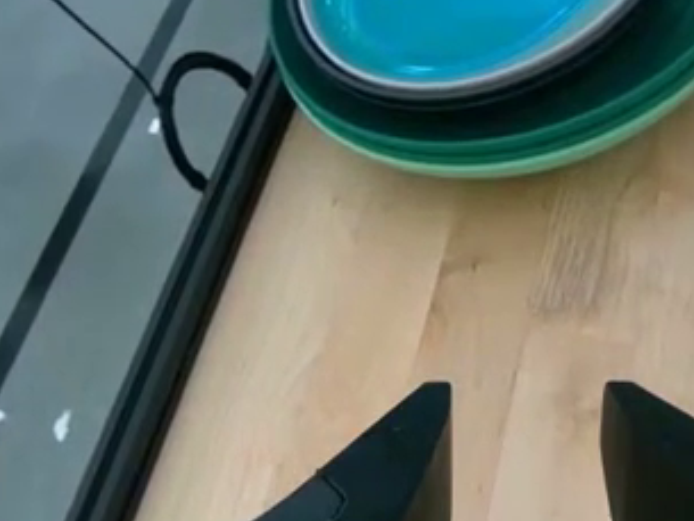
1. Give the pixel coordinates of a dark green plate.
642,76
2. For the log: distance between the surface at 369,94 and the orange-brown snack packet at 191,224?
The camera can't see the orange-brown snack packet from here.
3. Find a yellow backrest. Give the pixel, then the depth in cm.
I'd need a view that shows the yellow backrest, and this one doesn't.
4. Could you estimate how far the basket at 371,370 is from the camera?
I can't tell, because I don't see any basket.
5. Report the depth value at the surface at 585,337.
roughly 30.7 cm
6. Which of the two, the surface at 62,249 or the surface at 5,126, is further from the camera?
the surface at 5,126
